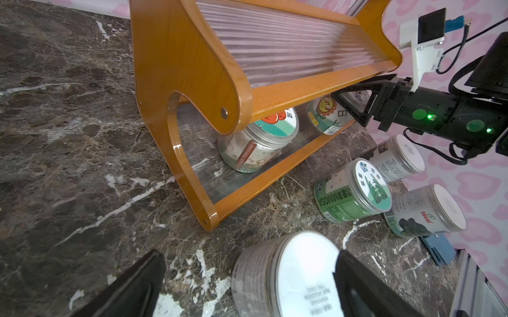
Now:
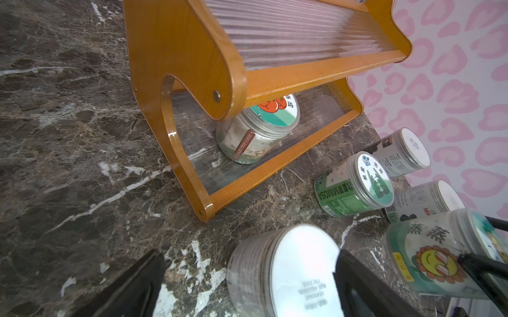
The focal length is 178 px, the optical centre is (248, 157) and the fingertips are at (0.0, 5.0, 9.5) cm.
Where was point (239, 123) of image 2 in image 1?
[241, 134]
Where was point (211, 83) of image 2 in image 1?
[218, 101]
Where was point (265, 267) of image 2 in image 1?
[271, 274]
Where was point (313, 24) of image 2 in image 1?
[307, 40]
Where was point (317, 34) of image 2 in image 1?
[312, 49]
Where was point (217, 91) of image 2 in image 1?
[224, 109]
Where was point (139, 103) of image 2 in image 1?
[143, 116]
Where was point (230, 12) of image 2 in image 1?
[232, 32]
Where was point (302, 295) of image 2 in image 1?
[308, 300]
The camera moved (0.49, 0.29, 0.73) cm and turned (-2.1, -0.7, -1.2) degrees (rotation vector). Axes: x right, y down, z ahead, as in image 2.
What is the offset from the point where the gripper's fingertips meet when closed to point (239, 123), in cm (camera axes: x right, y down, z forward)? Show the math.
In image 1: (241, 134)
Lens distortion: small
Without the rotation = (241, 134) rotated by (2.1, 0.7, 1.2) degrees = (244, 127)
Shift in x = 244 − 239 = 5 px, too small to triangulate
Depth by eye ≈ 20.1 cm
Right of the camera ≈ -1.1 cm
Down from the camera ≈ -3.6 cm
Offset = (right, down, depth) − fingertips = (-1.1, -3.6, 20.1) − (0.0, 5.0, 9.5) = (-1.1, -8.6, 10.6) cm
Between the fingers? no
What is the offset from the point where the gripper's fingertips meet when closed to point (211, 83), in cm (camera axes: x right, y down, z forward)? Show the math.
In image 1: (218, 101)
Lens distortion: small
Without the rotation = (218, 101) rotated by (2.1, 0.7, 1.2) degrees = (221, 93)
Shift in x = 221 − 211 = 10 px
Pixels from centre = 221 − 248 = -27 px
Depth = (focal length × move right − pixels from centre × move ahead) ÷ shift = (178 × 0.49 − (-27) × 0.73) ÷ 10 = (87.22 − (-19.71)) ÷ 10 = 106.93 ÷ 10 = 10.7 cm
Right of the camera ≈ -2.2 cm
Down from the camera ≈ -4.2 cm
Offset = (right, down, depth) − fingertips = (-2.2, -4.2, 10.7) − (0.0, 5.0, 9.5) = (-2.2, -9.2, 1.2) cm
Between the fingers? no
